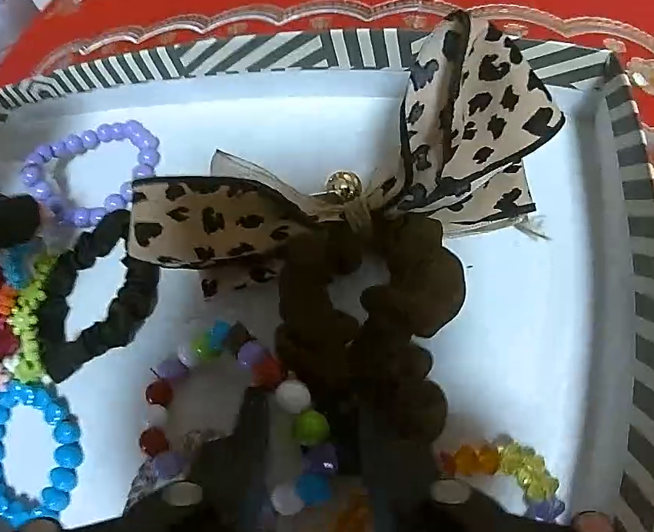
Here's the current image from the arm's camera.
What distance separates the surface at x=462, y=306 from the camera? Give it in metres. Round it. ~0.15 metres
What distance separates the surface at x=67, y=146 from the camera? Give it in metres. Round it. ~0.21 metres
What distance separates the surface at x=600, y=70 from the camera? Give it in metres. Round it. ~0.14 metres
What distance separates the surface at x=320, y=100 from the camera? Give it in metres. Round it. ~0.19 metres
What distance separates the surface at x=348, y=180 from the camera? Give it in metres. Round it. ~0.16 metres
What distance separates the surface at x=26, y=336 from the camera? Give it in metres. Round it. ~0.16 metres
